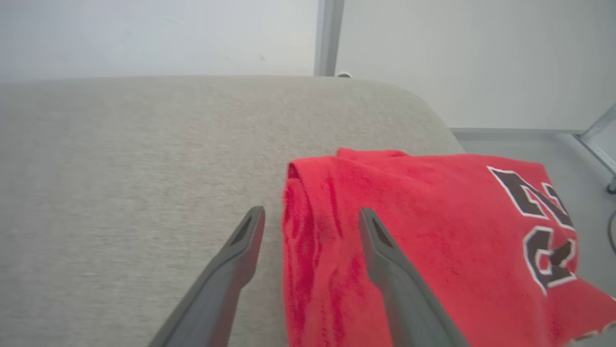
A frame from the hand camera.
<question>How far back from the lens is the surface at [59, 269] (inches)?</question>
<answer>around 5.8 inches</answer>
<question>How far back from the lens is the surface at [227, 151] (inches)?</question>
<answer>around 9.0 inches</answer>
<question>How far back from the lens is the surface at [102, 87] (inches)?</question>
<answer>around 11.8 inches</answer>
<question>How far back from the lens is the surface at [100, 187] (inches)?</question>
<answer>around 7.4 inches</answer>
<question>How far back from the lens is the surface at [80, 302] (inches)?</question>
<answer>around 5.4 inches</answer>
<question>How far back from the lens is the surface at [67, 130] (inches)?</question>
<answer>around 9.2 inches</answer>
